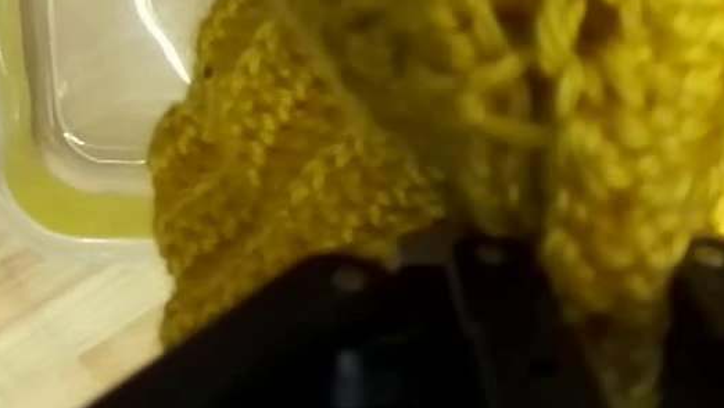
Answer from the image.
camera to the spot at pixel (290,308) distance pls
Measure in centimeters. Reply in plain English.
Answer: The distance between the camera and the spot at pixel (290,308) comes out to 11.7 cm.
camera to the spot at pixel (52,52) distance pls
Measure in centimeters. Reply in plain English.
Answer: The distance between the camera and the spot at pixel (52,52) comes out to 38.9 cm.
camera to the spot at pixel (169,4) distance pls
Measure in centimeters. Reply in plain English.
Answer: The distance between the camera and the spot at pixel (169,4) comes out to 39.0 cm.
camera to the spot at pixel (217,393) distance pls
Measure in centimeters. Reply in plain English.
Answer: The distance between the camera and the spot at pixel (217,393) comes out to 10.2 cm.
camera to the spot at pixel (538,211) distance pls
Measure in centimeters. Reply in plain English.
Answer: The distance between the camera and the spot at pixel (538,211) comes out to 13.8 cm.
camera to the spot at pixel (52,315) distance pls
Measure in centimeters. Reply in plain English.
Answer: The distance between the camera and the spot at pixel (52,315) comes out to 42.6 cm.
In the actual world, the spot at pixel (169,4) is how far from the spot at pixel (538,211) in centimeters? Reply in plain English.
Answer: The distance of the spot at pixel (169,4) from the spot at pixel (538,211) is about 28.2 cm.
